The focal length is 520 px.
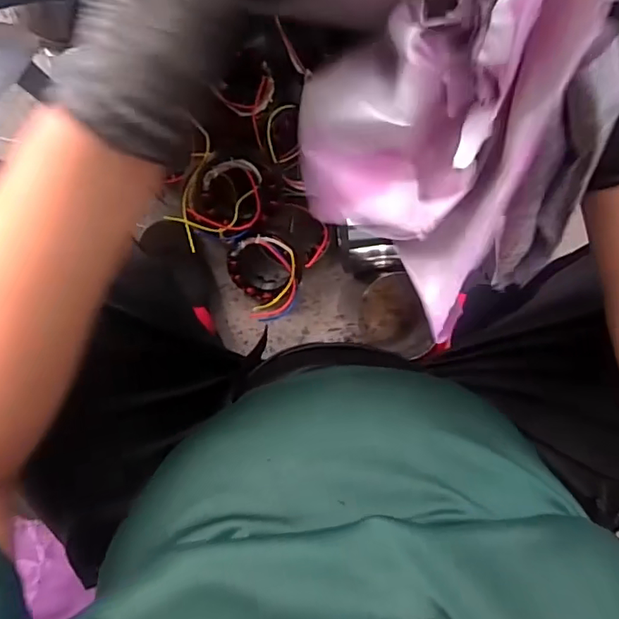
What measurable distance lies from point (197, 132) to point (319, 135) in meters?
0.46

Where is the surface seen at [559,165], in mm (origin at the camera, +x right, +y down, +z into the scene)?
(119, -68, 248)

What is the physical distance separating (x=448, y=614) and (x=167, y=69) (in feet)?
0.93

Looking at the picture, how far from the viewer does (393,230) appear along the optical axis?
31.7cm

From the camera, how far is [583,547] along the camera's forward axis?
29.0 cm

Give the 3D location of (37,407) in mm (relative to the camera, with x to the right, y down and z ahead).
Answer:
(-163, 58, 312)

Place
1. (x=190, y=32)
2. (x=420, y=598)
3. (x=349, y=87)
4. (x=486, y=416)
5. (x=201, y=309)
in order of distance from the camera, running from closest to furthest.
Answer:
(x=190, y=32), (x=420, y=598), (x=349, y=87), (x=486, y=416), (x=201, y=309)

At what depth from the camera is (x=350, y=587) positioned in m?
0.26

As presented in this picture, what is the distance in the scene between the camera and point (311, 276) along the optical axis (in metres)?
0.84

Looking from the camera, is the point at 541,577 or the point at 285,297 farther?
the point at 285,297

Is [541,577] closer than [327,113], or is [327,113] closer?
[541,577]

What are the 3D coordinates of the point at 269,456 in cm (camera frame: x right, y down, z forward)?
(-2.6, 9.7, 34.6)

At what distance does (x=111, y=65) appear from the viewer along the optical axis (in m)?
0.24

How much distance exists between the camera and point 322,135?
1.042 feet

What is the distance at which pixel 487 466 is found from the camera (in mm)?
346

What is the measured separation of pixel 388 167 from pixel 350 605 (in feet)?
0.80

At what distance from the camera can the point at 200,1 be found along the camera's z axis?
0.23 meters

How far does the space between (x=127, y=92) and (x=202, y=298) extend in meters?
0.56

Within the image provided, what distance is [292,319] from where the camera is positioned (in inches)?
33.50

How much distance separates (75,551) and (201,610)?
23.8 cm

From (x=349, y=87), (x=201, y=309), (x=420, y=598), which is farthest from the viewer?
(x=201, y=309)

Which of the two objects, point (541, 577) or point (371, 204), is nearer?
point (541, 577)

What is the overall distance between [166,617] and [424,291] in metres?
0.23
